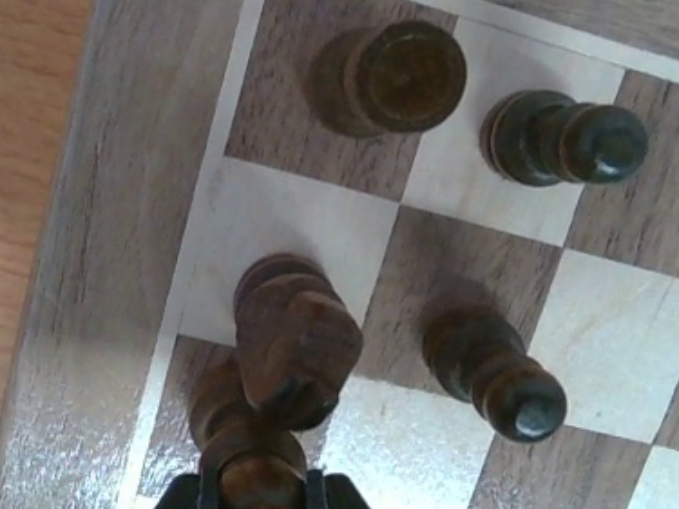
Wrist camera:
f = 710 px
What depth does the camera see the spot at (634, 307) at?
About 13.0 cm.
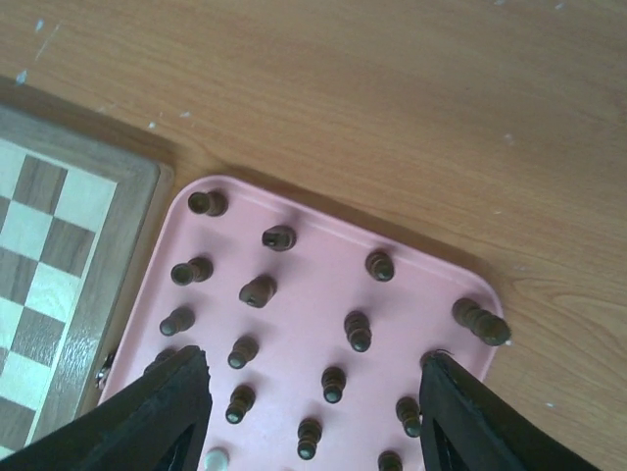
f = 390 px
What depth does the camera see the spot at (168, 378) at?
About 7.1 cm.
